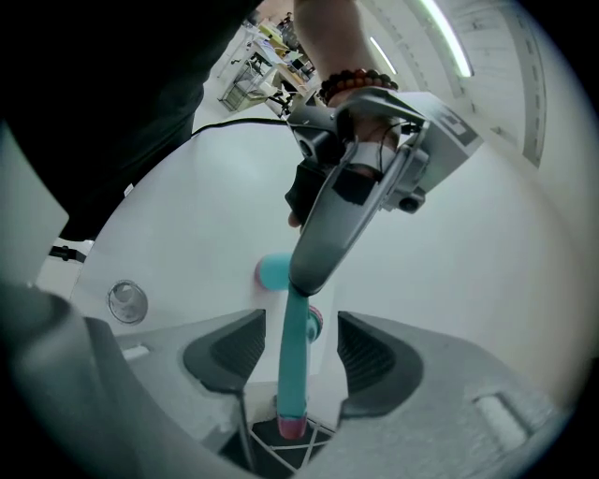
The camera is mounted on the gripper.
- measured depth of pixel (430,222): 863 mm
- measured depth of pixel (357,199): 96 mm
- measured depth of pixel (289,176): 454 mm
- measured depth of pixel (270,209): 372 mm
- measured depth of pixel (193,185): 233 mm
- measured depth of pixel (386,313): 796 mm
